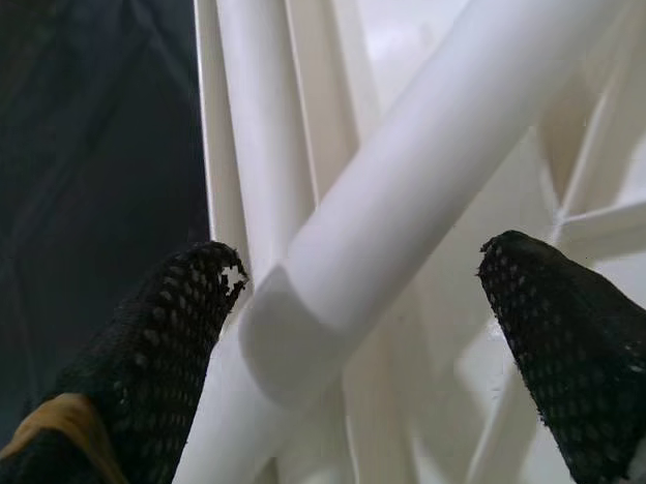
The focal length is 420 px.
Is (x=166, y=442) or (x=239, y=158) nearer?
(x=166, y=442)

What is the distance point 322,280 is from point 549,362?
4.9cm

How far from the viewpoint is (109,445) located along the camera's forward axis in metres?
0.056

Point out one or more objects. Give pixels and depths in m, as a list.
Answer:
- angled leg (424, 160): 0.098 m

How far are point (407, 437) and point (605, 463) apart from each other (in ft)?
0.307

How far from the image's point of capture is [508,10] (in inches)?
3.79

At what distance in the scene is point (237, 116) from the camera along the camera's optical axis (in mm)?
168

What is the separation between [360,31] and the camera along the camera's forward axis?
0.194 meters

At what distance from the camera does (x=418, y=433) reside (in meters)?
0.147

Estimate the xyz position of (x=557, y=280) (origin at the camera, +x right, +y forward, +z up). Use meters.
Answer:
(0.042, 0.075, -0.007)

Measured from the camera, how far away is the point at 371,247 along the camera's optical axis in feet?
0.318

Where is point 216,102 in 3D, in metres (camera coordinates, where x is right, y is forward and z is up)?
(-0.047, 0.183, 0.062)

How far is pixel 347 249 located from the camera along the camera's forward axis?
0.097 m

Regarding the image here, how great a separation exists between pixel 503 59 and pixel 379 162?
0.122 feet

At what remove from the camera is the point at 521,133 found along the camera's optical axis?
0.103 m

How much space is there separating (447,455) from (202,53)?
0.195 m

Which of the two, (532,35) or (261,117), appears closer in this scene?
(532,35)
